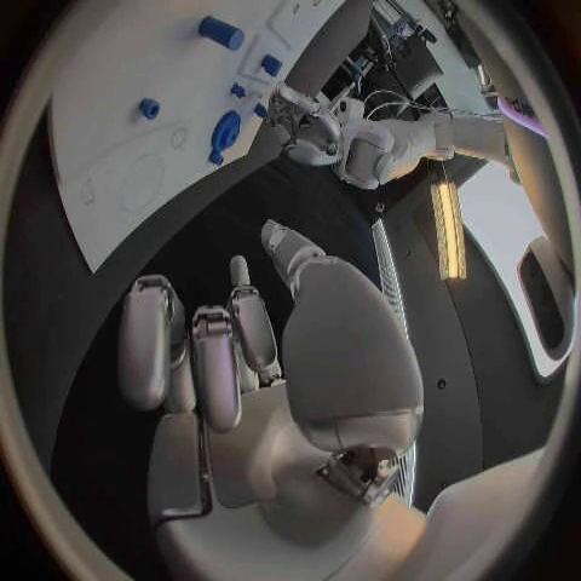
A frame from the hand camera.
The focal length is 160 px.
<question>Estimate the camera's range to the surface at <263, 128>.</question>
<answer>approximately 35.8 cm</answer>
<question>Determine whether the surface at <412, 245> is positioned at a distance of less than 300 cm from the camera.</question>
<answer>yes</answer>
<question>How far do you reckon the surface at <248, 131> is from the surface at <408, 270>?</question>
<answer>approximately 207.0 cm</answer>
